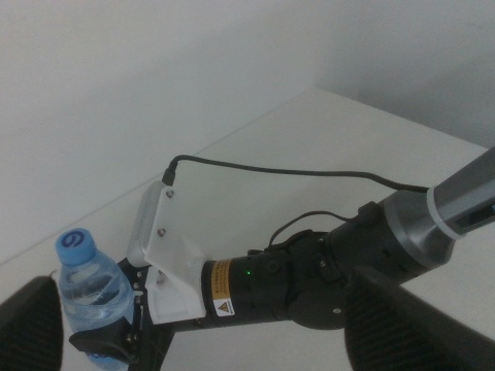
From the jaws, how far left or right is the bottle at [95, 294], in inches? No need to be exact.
About 3 in to the left.
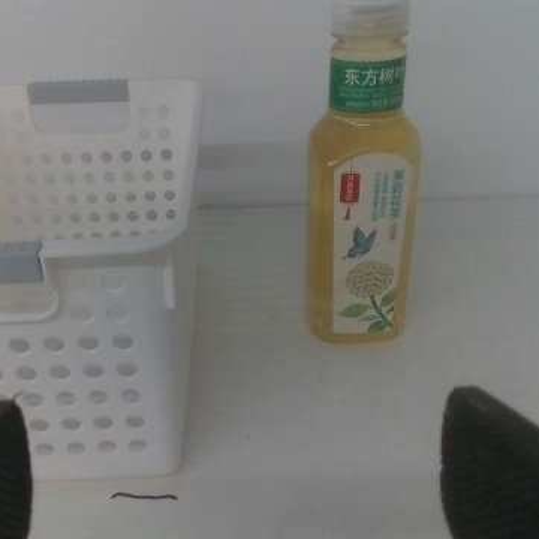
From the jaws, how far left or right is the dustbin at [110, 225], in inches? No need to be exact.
About 3 in to the left.
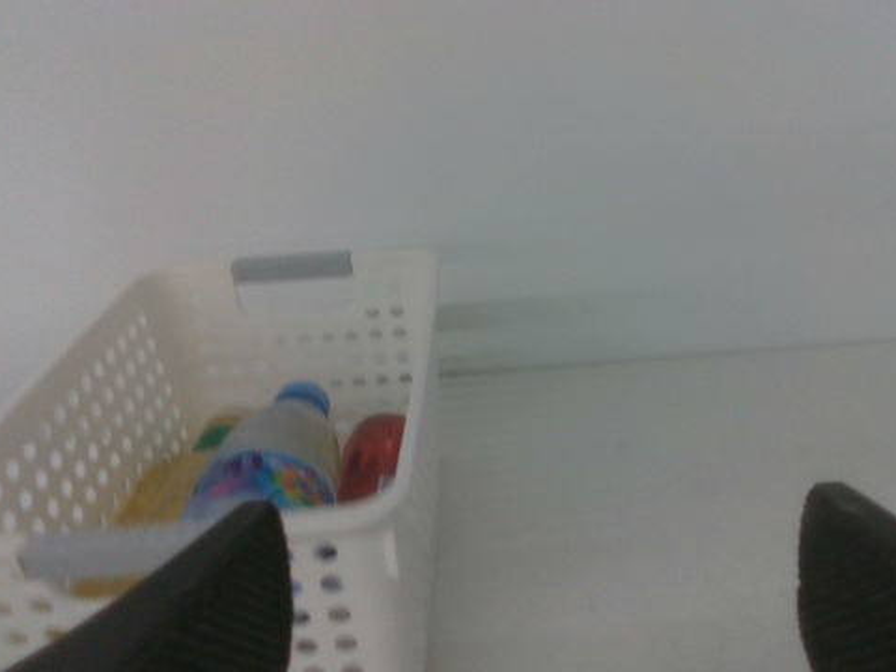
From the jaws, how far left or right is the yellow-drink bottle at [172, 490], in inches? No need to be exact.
About 8 in to the left.
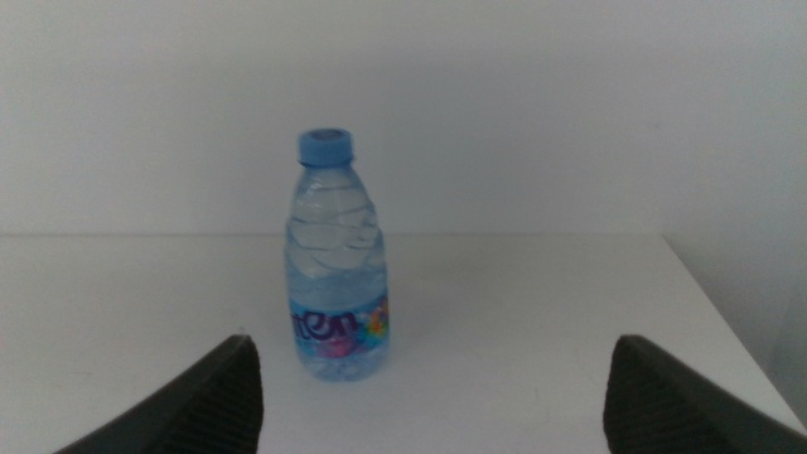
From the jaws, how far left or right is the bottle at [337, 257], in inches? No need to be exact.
About 2 in to the left.
